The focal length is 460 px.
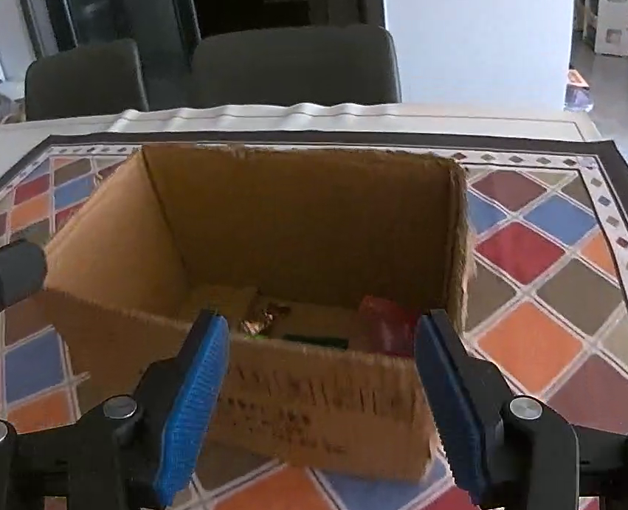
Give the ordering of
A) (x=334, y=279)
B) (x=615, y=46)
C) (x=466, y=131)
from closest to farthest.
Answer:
(x=334, y=279), (x=466, y=131), (x=615, y=46)

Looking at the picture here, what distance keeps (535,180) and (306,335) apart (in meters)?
0.325

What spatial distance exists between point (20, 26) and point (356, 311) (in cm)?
209.7

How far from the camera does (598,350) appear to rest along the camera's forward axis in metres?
0.303

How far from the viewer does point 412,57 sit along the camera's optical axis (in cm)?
131.1

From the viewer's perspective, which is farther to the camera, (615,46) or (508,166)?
(615,46)

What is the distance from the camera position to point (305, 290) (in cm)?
36.6

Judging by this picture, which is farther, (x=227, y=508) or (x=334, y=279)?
(x=334, y=279)

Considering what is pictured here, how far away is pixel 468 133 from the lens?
576mm

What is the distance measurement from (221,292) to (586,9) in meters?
3.800

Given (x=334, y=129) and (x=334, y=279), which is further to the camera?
(x=334, y=129)

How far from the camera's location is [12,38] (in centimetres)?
160.1

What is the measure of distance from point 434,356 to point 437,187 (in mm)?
181

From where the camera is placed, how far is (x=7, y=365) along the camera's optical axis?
36.1cm

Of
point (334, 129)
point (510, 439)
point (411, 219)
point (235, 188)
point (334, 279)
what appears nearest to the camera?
point (510, 439)

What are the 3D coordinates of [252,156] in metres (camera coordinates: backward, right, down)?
(-0.293, -0.041, -0.065)

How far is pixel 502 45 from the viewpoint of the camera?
120.7cm

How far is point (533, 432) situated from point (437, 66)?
4.687ft

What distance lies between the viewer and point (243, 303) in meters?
0.379

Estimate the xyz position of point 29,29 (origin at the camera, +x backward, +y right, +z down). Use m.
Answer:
(-1.559, -1.293, -0.958)

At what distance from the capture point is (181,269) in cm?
39.1

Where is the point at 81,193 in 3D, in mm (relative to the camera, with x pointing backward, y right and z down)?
(-583, -330, -80)

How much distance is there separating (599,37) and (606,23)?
0.126 meters
